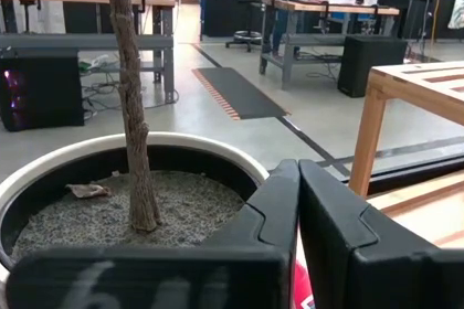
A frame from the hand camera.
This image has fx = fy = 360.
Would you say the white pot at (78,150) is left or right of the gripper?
left
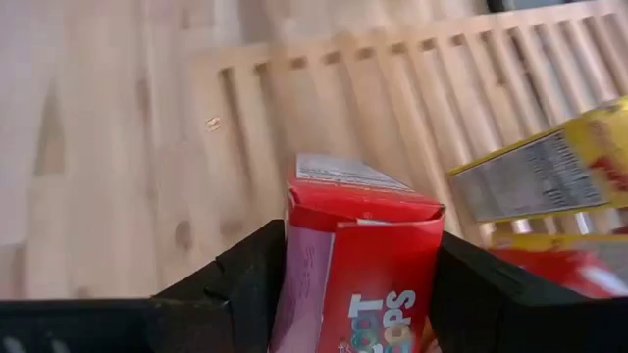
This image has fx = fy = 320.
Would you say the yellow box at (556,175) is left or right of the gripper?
right
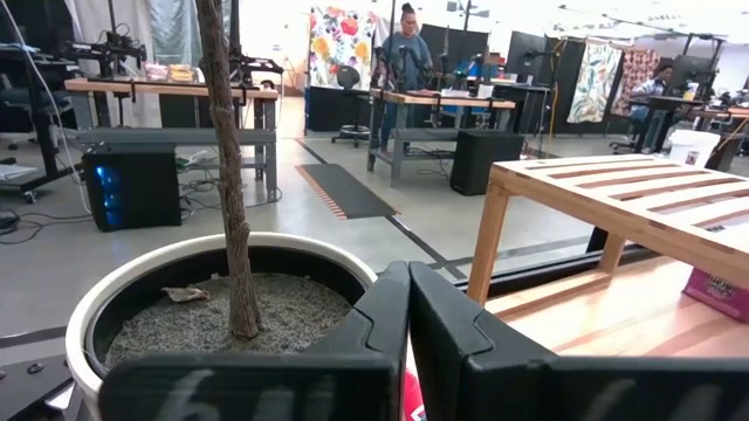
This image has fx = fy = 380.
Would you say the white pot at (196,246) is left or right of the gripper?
left
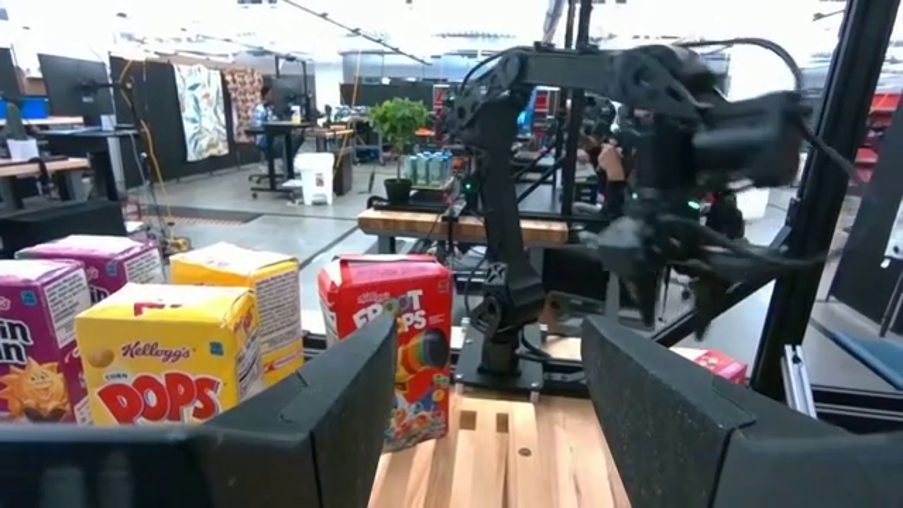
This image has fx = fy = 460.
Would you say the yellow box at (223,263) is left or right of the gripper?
left
